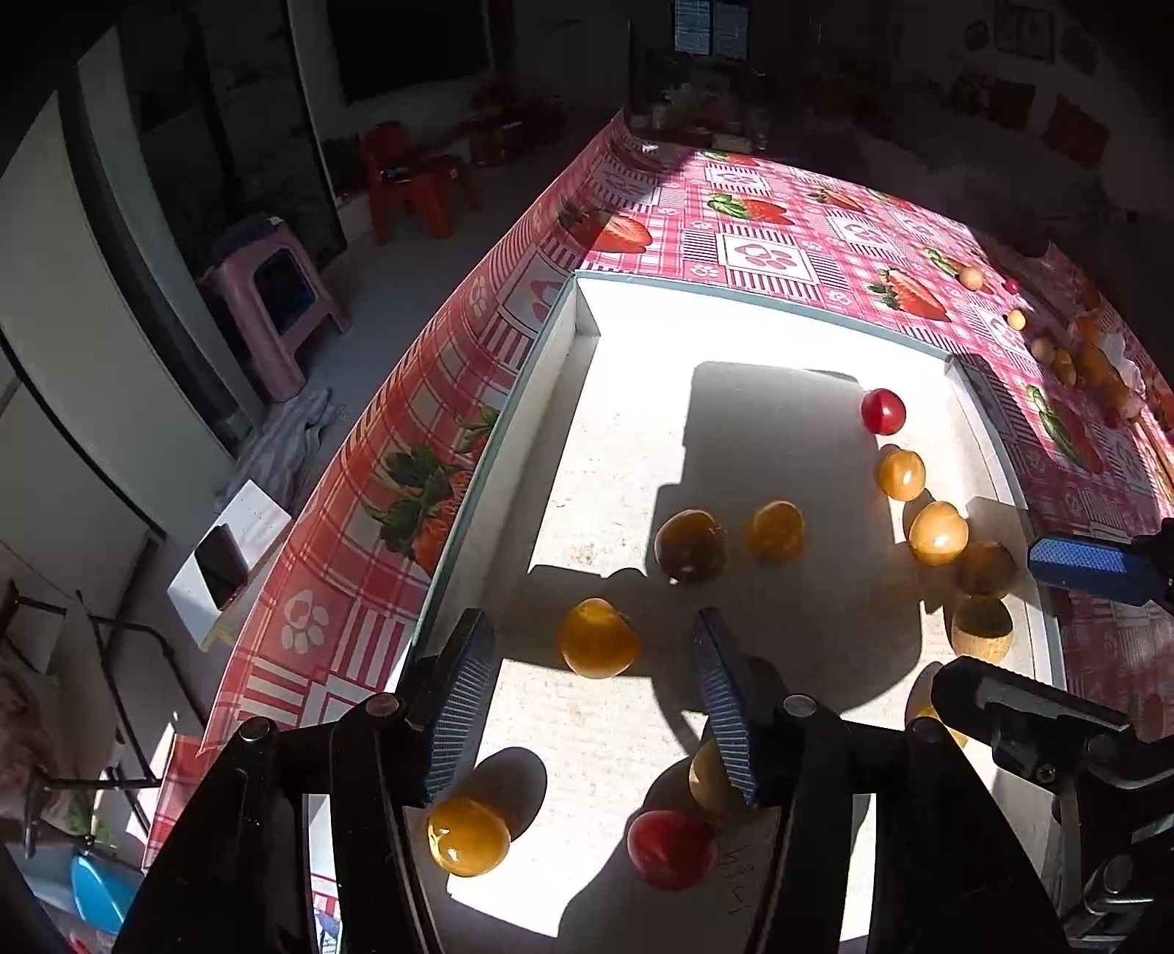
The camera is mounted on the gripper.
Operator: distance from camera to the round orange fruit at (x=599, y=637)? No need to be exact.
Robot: 12 cm
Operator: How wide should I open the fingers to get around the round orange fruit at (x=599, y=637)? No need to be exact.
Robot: 2 cm
